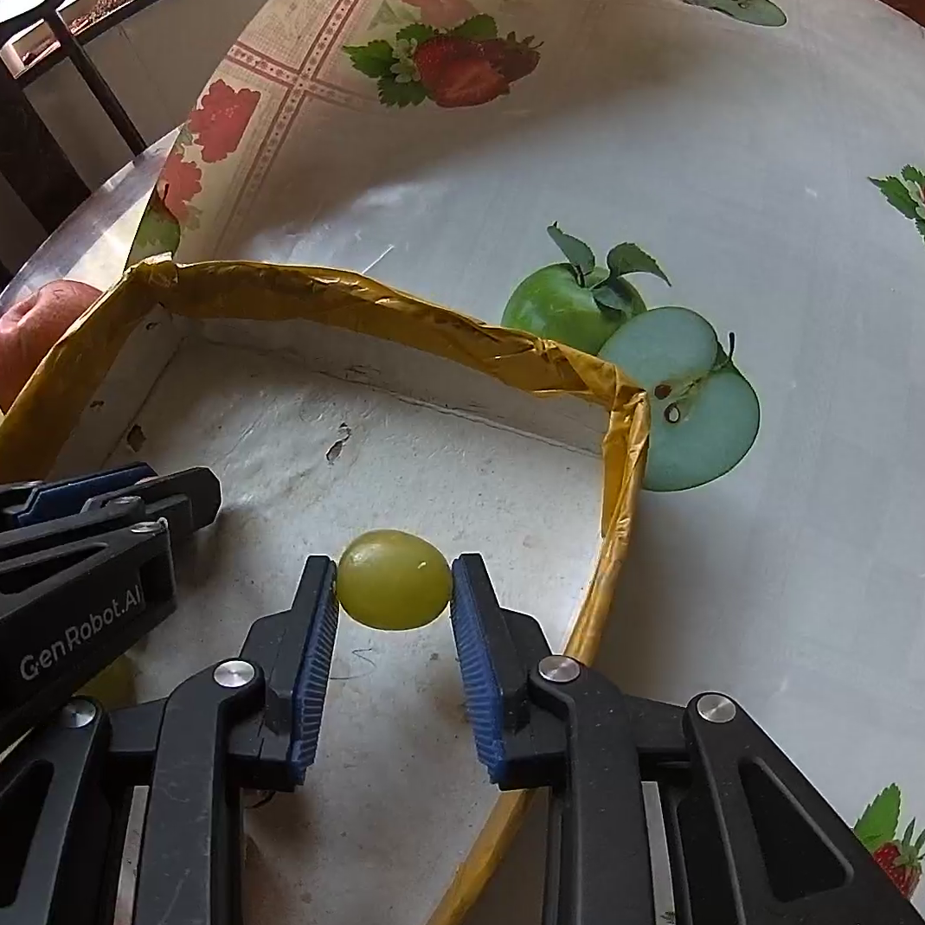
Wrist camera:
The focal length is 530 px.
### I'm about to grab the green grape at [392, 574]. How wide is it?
Around 2.4 cm, I'd say.

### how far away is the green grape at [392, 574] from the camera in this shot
It's roughly 10.8 cm from the lens.

